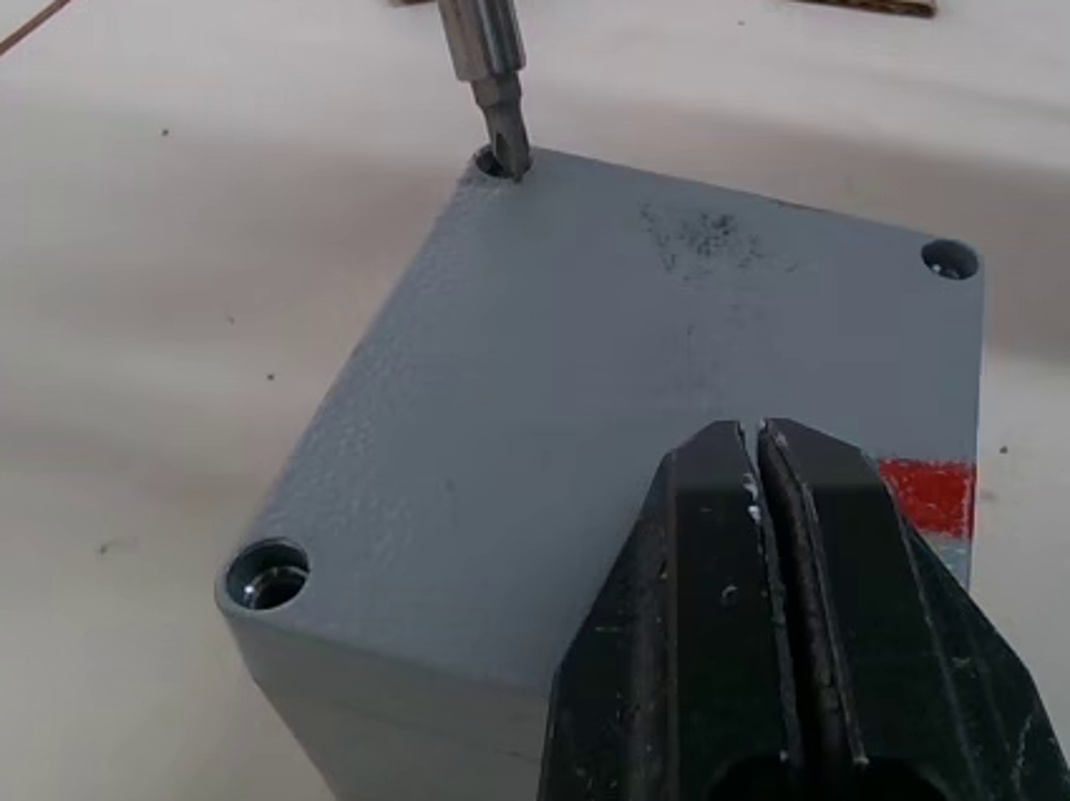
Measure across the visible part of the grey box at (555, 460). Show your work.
True span ≈ 9.2 cm
Edge pixels: (268, 696), (850, 219)
Span in pixels = √((850 - 268)² + (696 - 219)²) = 752 px
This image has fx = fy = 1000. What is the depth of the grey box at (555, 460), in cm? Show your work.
Depth = focal length · true span / span in pixels = 1000 · 9.2 / 752 = 12.2 cm
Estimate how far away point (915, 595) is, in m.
0.068
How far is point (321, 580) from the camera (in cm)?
9.5
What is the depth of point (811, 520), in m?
0.076
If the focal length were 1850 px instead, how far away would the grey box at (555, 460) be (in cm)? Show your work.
Depth = focal length · true span / span in pixels = 1850 · 9.2 / 752 = 22.6 cm
